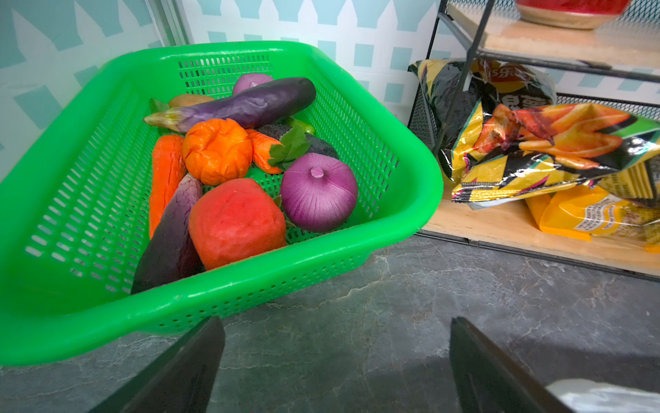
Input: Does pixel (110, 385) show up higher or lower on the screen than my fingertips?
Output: lower
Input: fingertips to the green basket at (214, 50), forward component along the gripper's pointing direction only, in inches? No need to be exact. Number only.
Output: 12
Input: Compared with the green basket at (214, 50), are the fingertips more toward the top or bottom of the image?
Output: bottom
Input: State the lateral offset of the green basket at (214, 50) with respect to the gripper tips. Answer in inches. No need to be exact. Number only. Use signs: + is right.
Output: -6
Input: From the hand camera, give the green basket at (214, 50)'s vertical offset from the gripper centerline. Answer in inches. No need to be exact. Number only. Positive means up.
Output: 5
